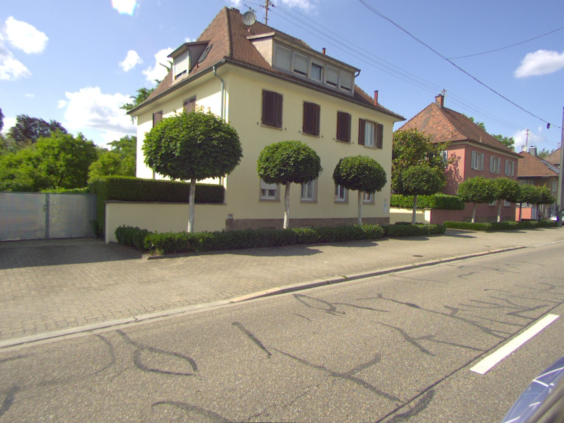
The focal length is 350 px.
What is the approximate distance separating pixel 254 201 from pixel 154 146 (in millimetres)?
6086

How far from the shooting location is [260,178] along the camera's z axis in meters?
15.0

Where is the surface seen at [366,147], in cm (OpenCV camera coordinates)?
(476, -346, 2003)

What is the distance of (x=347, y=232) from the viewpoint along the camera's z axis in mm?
13630

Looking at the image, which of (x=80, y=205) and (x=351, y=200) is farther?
(x=351, y=200)

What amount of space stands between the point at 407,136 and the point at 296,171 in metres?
19.9

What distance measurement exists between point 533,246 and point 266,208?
11751 millimetres

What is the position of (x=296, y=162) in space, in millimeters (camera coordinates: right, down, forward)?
(502, -1619, 11985)

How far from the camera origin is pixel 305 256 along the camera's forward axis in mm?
9757

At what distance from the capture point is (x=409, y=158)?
94.8ft

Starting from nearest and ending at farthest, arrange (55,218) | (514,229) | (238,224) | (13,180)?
(55,218)
(238,224)
(13,180)
(514,229)

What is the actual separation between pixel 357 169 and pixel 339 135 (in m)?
3.83

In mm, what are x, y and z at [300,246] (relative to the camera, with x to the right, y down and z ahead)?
(611, 1125, 11861)

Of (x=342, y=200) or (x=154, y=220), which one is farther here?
(x=342, y=200)

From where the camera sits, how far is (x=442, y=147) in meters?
28.6

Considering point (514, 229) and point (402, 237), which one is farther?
point (514, 229)

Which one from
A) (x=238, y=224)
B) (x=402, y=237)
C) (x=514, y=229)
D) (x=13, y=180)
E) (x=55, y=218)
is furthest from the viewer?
(x=514, y=229)

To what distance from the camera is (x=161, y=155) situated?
9.42m

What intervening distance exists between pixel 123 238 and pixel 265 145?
7.31 meters

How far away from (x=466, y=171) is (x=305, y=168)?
21899 mm

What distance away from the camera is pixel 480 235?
2001 cm

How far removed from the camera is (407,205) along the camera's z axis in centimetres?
2707

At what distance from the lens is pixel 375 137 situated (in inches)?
818
